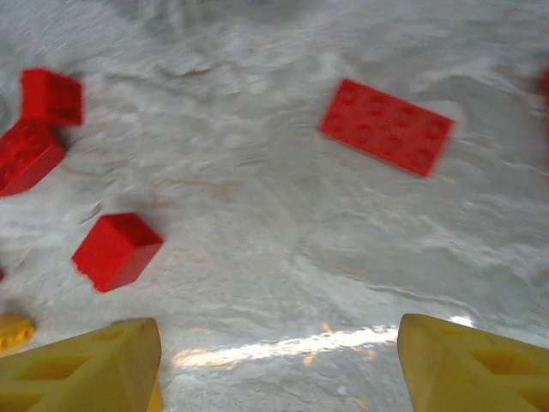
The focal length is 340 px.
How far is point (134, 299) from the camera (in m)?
0.235
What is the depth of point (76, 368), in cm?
6.9
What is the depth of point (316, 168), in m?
0.203
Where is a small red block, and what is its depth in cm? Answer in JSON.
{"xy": [116, 251], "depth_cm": 20.0}
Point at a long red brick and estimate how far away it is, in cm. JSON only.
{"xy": [386, 126], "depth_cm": 17.7}
